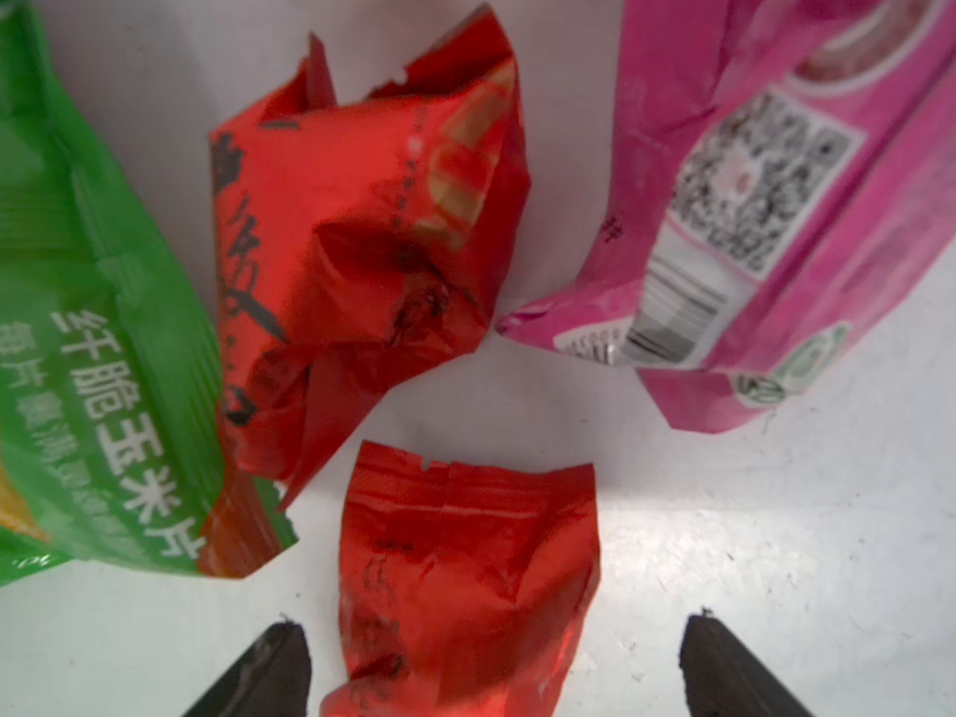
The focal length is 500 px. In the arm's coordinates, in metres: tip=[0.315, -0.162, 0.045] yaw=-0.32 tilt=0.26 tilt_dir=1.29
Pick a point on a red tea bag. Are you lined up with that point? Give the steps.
Red tea bag: at (466, 547)
Going straight down, the gripper lands at: (469, 636)
Offset right in the picture ≈ 0.000 m
Offset up in the picture ≈ 0.014 m
Picture right, in the arm's axes = (cos(yaw), sin(yaw)) = (cos(-0.32), sin(-0.32)) = (0.949, -0.315)
Picture up, in the arm's axes = (-sin(yaw), cos(yaw)) = (0.315, 0.949)
Move = offset right · picture right + offset up · picture up = 0.000 · (0.949, -0.315) + 0.014 · (0.315, 0.949) = (0.004, 0.013) m
New position = tip + move = (0.315, -0.162) + (0.004, 0.013) = (0.319, -0.149) m
Length of the move = √(0.004² + 0.013²) = 0.014 m
Lined up (within 0.02 m)? 0.014 < 0.02, so yes
